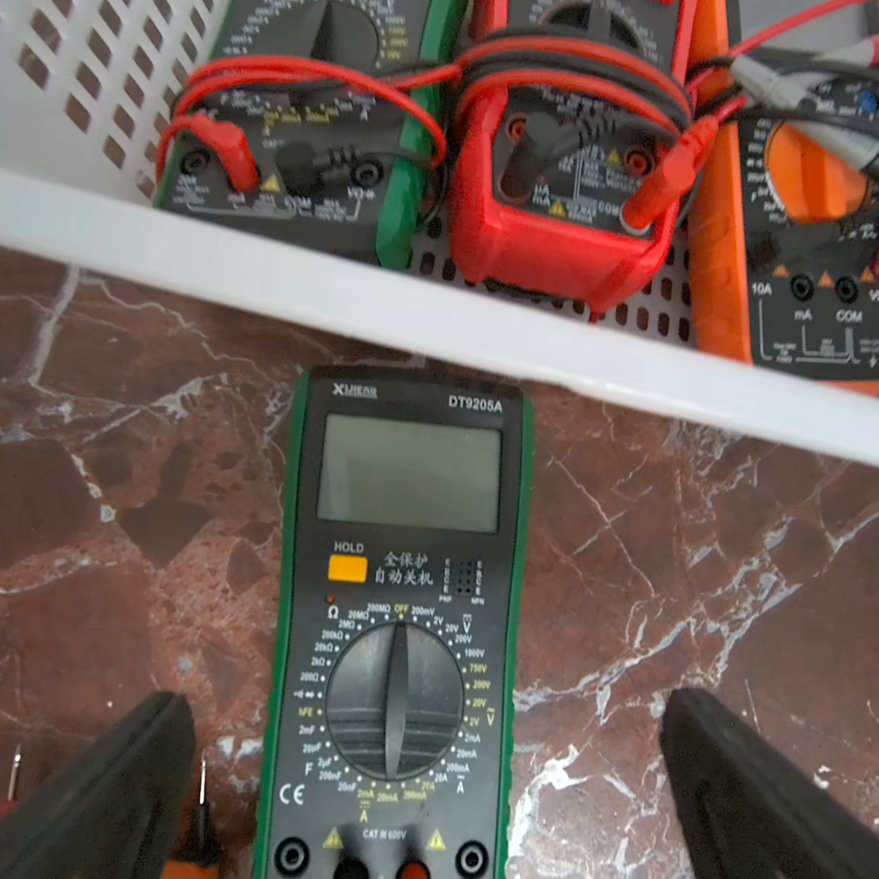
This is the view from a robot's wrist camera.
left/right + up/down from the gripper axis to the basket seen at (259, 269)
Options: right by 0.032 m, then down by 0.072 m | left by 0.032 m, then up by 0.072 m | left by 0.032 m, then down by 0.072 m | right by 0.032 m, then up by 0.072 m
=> left by 0.032 m, then up by 0.072 m
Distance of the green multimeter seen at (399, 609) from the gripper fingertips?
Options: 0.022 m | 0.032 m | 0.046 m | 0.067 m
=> 0.067 m
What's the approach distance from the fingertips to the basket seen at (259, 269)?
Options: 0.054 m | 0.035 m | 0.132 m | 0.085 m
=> 0.035 m
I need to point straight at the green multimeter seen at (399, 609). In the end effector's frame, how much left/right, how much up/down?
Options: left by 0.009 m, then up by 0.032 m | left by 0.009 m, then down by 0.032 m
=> left by 0.009 m, then down by 0.032 m
